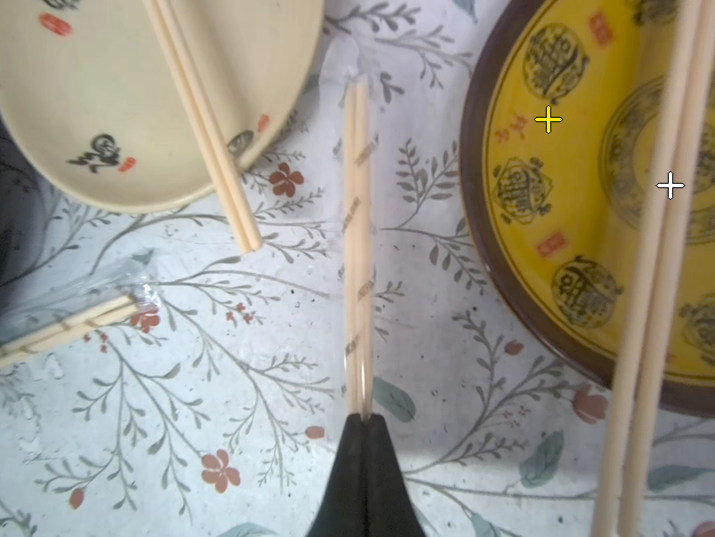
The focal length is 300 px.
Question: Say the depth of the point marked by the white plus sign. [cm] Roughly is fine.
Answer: 9 centimeters.

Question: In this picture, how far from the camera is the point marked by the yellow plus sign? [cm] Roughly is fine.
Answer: 11 centimeters.

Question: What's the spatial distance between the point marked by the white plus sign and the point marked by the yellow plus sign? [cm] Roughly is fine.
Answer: 4 centimeters.

